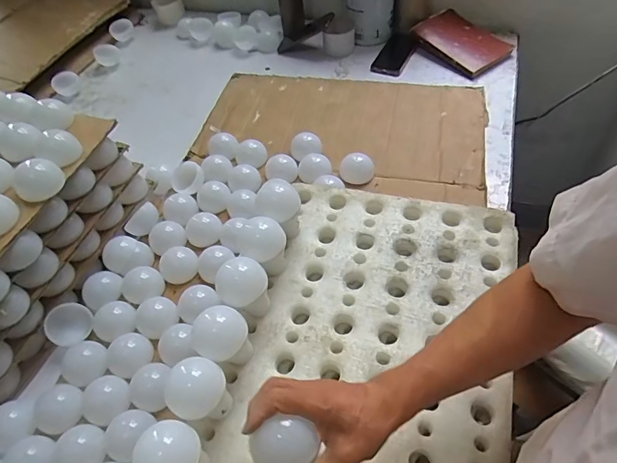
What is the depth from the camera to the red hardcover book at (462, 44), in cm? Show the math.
Opposite edges: (421, 20), (497, 65)
Physical size across the view ≈ 21.2 cm
Size in pixels = √((497 - 421)² + (65 - 20)²) = 88 px
Focal length ≈ 430 px
Depth = focal length × physical size / size in pixels = 430 × 21.2 / 88 = 103.6 cm
